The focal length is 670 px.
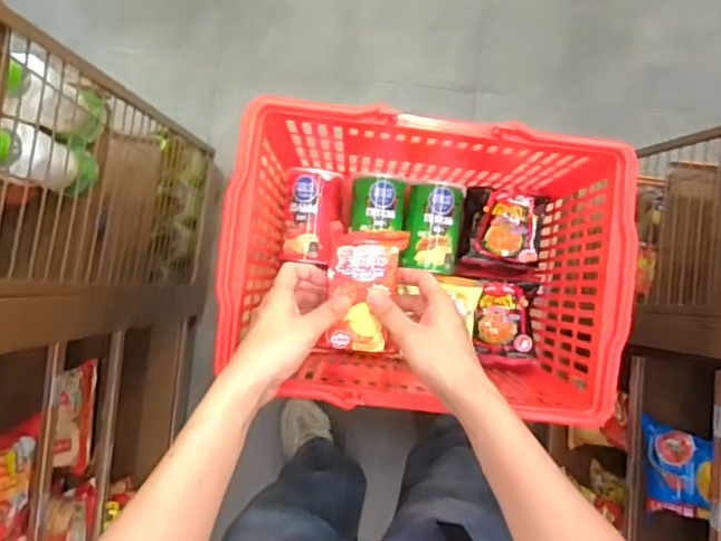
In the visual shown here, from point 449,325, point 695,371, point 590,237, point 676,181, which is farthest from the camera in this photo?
point 695,371

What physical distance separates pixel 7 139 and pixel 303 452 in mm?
1010

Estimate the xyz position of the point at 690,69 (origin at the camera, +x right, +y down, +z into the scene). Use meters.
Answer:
(0.836, -0.509, 1.689)

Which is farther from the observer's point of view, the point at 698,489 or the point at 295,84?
the point at 295,84

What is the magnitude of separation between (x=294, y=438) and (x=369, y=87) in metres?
0.832

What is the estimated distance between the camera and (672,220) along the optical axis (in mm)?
1004

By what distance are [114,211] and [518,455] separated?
2.465ft

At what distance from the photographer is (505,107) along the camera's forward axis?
160.5 centimetres

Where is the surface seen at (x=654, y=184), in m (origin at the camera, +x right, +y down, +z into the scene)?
(0.517, -0.150, 1.172)

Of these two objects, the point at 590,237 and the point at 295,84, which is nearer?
the point at 590,237

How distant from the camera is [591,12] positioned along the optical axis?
65.01 inches

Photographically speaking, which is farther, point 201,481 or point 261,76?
point 261,76

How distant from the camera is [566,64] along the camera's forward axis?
5.538ft

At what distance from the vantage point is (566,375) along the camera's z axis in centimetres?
74.0

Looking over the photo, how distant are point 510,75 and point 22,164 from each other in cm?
129.9

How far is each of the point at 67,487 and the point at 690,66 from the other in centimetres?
169.1

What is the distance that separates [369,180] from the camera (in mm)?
811

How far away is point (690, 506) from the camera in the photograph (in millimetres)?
1091

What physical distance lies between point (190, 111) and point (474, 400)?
1.255 meters

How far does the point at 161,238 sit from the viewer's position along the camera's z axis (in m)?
1.233

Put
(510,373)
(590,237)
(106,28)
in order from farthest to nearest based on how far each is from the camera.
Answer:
(106,28)
(510,373)
(590,237)

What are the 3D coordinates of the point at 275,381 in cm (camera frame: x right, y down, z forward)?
(-7.1, 9.4, 56.0)

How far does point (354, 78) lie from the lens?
158.4 centimetres
